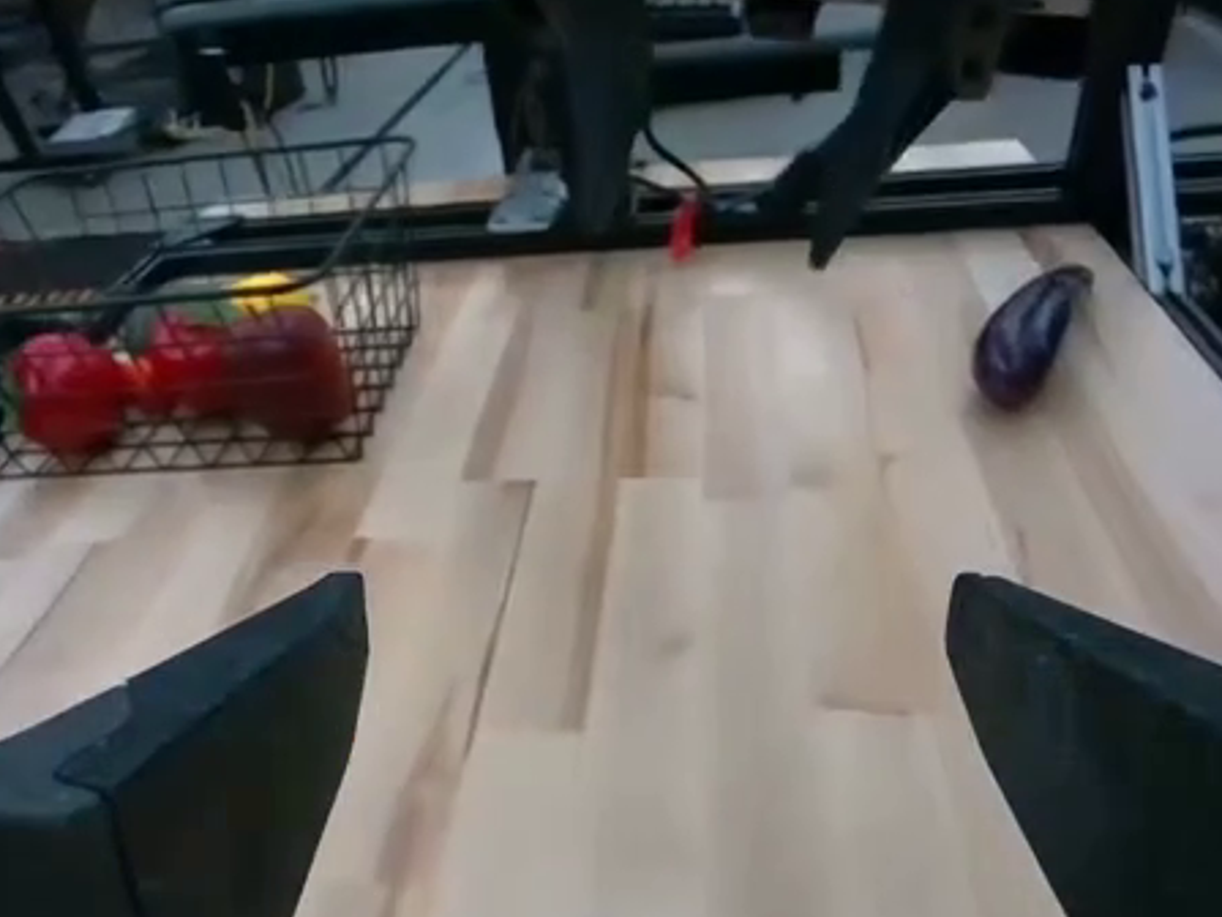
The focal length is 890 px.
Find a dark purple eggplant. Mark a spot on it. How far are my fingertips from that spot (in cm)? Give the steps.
Where the fingertips would meet: at (665, 610), depth ≈ 11.0 cm
Dark purple eggplant: at (1021, 337), depth ≈ 46.2 cm
Ahead = object depth − fingertip depth = 46.2 − 11.0 = 35.2 cm
Right of the fingertips ≈ 22.0 cm
Down from the fingertips ≈ -8.1 cm
Straight-line distance = √(ahead² + right² + down²) = √(35.2² + 22.0² + (-8.1)²) = 42.3 cm
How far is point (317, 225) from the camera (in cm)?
74.8
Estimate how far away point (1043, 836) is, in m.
0.089
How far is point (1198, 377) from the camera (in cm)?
47.2
